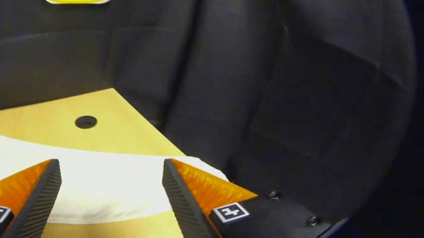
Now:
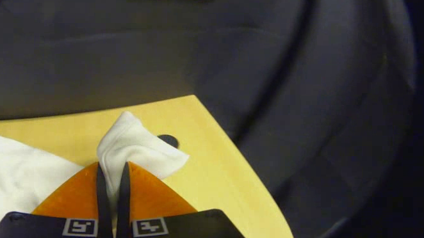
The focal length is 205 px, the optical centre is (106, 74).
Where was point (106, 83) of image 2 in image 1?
[35, 75]
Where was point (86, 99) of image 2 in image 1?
[22, 92]
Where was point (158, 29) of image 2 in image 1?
[69, 30]
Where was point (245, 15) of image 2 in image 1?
[140, 14]
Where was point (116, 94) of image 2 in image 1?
[45, 86]
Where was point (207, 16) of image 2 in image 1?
[108, 18]
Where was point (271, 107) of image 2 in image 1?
[188, 91]
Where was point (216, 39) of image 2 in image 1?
[118, 35]
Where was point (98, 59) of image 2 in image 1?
[27, 54]
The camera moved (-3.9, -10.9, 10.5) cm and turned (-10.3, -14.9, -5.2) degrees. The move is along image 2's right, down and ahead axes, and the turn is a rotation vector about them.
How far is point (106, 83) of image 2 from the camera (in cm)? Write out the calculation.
Match in image 1: (35, 75)
Lens distortion: small
With the camera's turn undone = (35, 75) rotated by (10.3, 14.9, 5.2) degrees = (92, 35)
Disparity in y = 35 - 83 = -48 px
Pixels from centre = 35 - 74 = -39 px
Depth = (focal length * move down - pixels from centre * move ahead) / disparity = (205 * (-10.9) - (-39) * 10.5) / (-48) = (-2234.5 - (-409.5)) / (-48) = -1825 / (-48) = 38.0 cm
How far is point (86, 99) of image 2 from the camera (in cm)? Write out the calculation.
Match in image 1: (22, 92)
Lens distortion: too large to triangulate
Depth ≈ 40.3 cm
